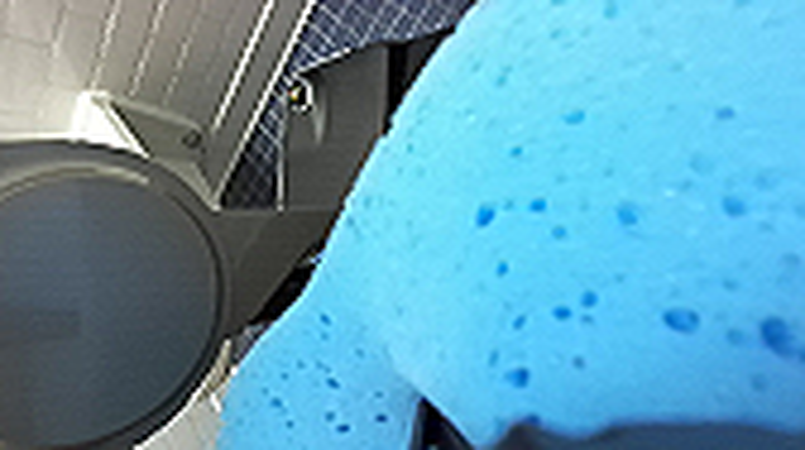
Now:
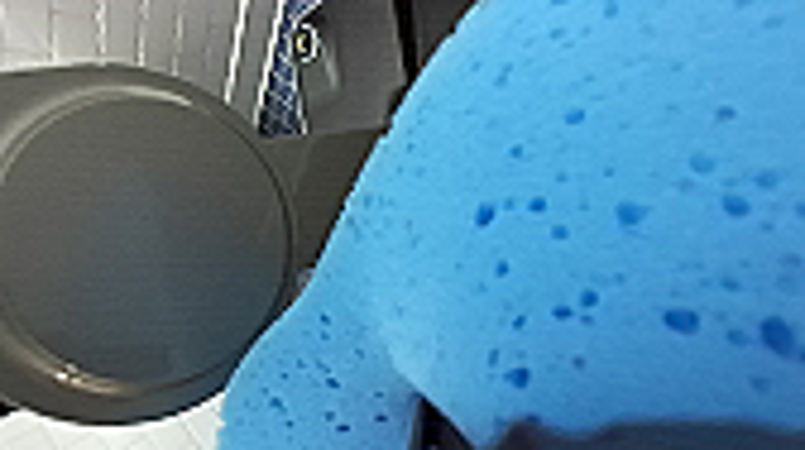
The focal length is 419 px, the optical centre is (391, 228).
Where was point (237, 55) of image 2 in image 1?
[236, 83]
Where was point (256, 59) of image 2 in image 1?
[254, 91]
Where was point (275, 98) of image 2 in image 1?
[264, 131]
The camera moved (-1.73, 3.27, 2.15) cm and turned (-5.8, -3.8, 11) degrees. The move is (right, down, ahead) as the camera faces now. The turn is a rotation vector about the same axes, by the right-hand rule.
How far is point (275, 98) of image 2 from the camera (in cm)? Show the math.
In image 1: (264, 131)
Lens distortion: small
Without the rotation = (264, 131) rotated by (5.8, 3.8, -11) degrees = (271, 112)
Shift in y = 112 - 98 = 14 px
Pixels from centre = 112 - 228 = -116 px
Depth = (focal length * move down - pixels from centre * move ahead) / shift = (419 * 3.27 - (-116) * 2.15) / 14 = (1370.13 - (-249.4)) / 14 = 1619.53 / 14 = 115.7 cm
